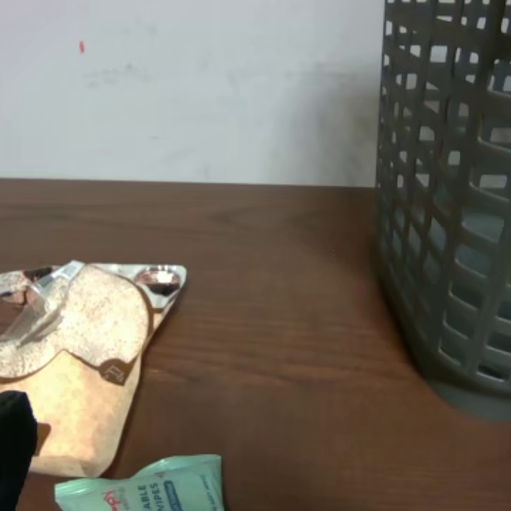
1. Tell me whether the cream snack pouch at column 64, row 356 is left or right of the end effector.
left
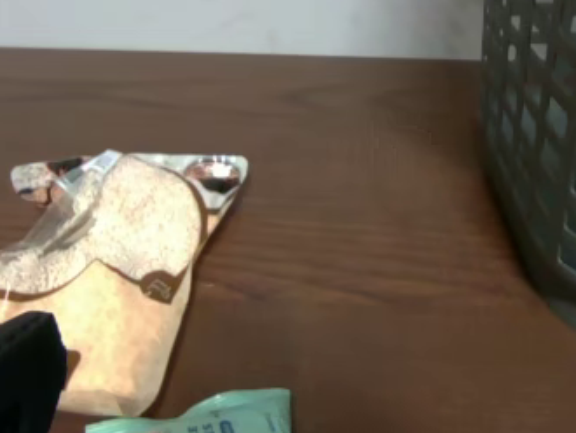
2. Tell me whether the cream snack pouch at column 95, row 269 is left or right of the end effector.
left
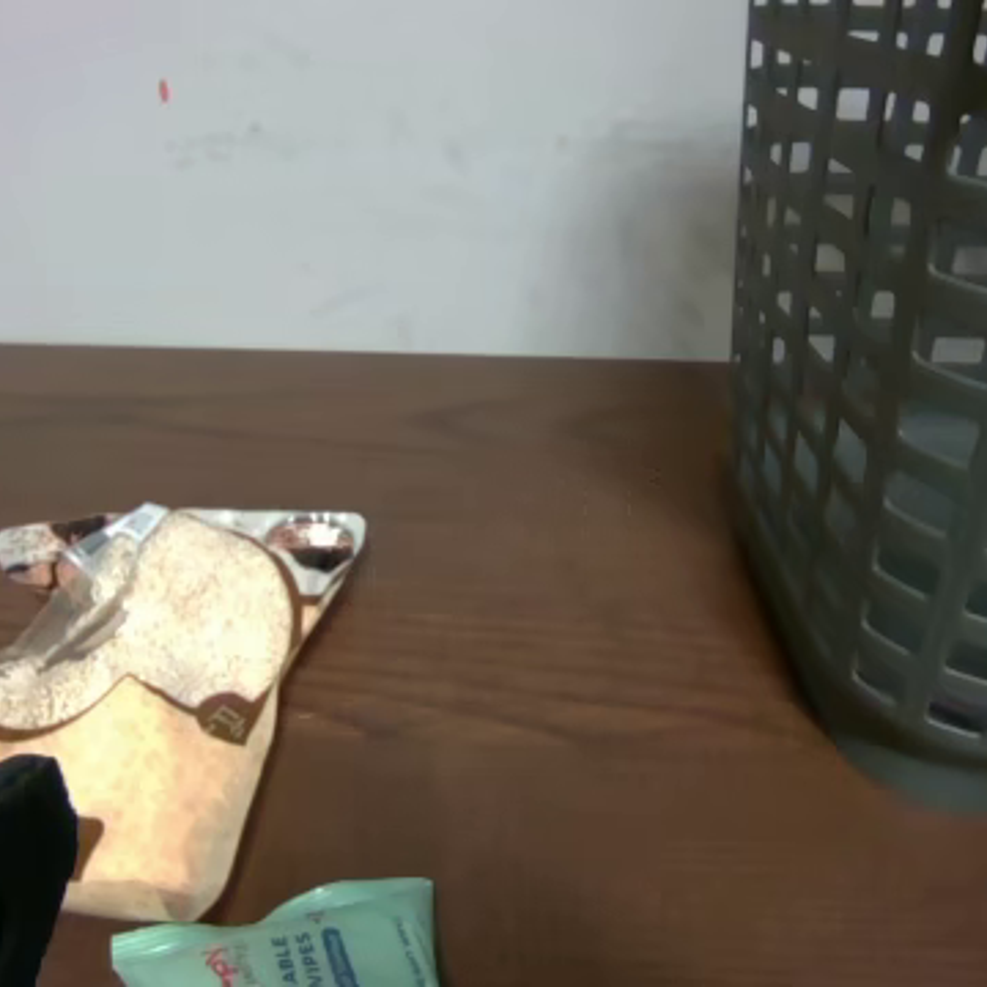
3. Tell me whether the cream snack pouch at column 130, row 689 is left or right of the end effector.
left
